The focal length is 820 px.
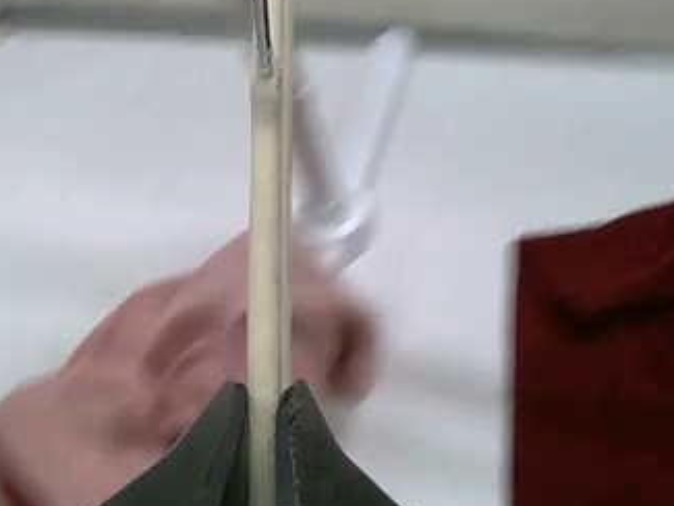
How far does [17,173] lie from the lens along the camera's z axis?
28.94 inches

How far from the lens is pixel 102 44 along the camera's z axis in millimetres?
818

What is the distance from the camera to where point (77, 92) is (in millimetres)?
782

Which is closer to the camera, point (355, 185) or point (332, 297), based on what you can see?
point (332, 297)

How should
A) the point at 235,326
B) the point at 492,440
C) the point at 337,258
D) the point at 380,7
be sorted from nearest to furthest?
1. the point at 235,326
2. the point at 492,440
3. the point at 337,258
4. the point at 380,7

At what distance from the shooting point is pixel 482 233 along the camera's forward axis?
57.1 cm

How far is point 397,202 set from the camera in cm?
60.6

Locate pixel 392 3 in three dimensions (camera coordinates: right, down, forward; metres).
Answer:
(0.047, -0.214, 0.716)

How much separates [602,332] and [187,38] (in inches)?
19.19

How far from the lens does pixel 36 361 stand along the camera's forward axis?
1.975ft

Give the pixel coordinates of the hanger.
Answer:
[270, 98]

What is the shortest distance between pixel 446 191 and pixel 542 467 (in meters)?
0.217

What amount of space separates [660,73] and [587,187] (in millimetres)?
117

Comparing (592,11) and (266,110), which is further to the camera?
(592,11)

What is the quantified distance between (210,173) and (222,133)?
0.043 meters

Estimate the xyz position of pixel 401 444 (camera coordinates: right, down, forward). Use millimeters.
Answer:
(39, 116, 494)

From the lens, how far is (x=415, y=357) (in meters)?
0.527

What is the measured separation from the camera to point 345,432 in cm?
50.8
